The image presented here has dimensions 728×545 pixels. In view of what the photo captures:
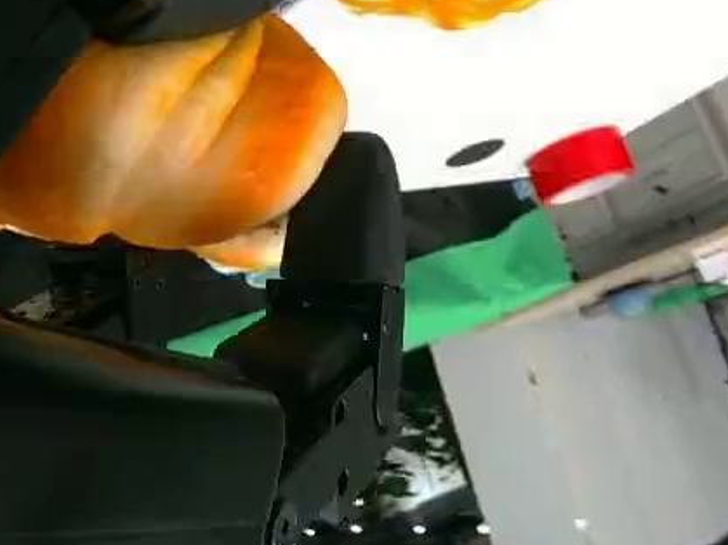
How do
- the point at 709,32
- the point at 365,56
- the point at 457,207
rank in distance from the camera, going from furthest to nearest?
the point at 457,207
the point at 709,32
the point at 365,56

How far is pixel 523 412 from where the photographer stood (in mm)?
2530

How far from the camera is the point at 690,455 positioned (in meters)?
2.679

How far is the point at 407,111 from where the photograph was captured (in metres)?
0.473

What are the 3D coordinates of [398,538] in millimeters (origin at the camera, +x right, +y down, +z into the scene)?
(255, 2057, 5433)

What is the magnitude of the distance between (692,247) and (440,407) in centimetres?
299.2

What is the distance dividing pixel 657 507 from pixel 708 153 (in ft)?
4.731

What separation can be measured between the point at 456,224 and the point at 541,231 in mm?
165

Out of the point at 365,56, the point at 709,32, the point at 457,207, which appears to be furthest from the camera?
the point at 457,207

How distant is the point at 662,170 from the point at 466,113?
1.428 meters

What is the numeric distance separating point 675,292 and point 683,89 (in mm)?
1678

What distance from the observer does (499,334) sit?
2.569 metres

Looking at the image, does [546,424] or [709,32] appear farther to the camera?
[546,424]

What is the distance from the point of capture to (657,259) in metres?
1.725

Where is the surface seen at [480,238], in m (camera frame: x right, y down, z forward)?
(0.162, -0.049, 0.983)

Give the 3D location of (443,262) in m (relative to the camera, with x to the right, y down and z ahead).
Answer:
(0.108, -0.014, 0.961)

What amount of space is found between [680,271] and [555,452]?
31.51 inches

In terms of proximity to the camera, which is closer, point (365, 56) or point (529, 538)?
point (365, 56)

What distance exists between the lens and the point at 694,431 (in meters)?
2.724

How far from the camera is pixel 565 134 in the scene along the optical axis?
2.060ft

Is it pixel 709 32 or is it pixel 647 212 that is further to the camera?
pixel 647 212

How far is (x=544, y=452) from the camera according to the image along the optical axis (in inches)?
97.60

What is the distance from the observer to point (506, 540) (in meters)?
2.635
